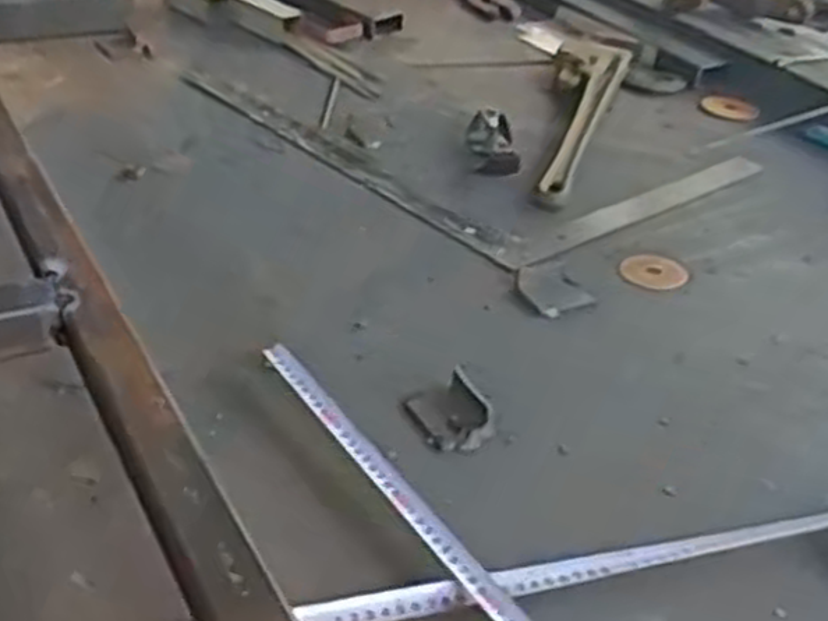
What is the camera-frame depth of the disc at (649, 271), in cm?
98.9
